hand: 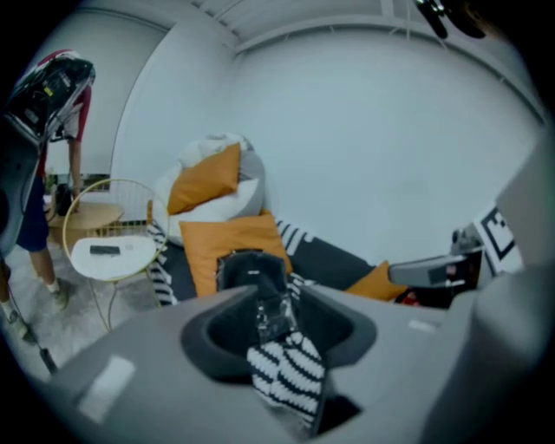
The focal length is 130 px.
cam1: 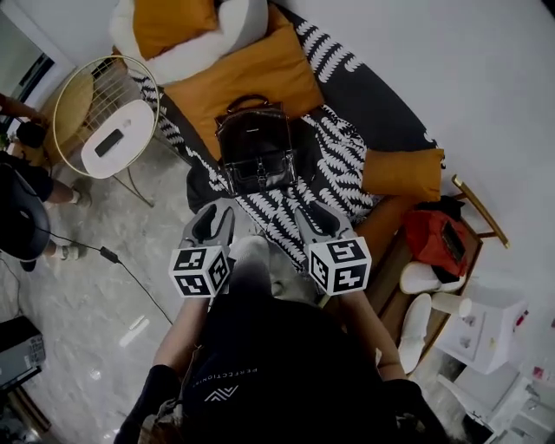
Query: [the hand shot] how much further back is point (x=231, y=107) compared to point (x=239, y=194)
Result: 47.9 cm
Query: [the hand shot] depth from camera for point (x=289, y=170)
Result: 86.2 cm
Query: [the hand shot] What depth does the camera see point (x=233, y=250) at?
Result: 49.0 cm
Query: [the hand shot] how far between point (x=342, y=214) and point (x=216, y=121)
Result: 161.7 cm
